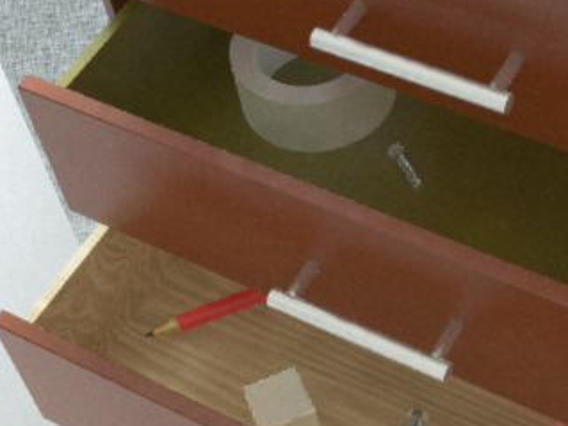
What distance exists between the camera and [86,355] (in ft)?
3.01

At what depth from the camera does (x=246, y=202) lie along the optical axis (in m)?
0.83

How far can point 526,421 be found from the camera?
0.98 meters

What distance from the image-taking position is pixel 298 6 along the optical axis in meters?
0.81

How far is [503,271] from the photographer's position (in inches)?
29.44

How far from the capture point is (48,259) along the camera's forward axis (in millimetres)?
1590
